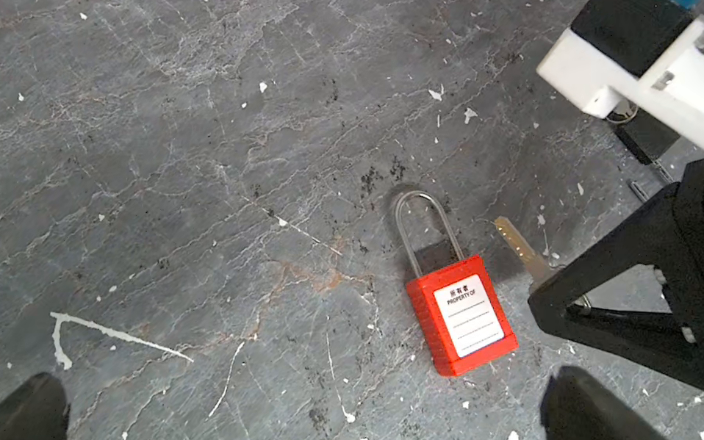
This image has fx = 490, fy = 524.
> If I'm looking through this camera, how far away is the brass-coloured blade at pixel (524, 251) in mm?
301
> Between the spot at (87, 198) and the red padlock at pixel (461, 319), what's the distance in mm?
198
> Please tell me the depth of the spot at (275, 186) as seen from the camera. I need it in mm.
275
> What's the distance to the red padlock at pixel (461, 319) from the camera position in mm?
264
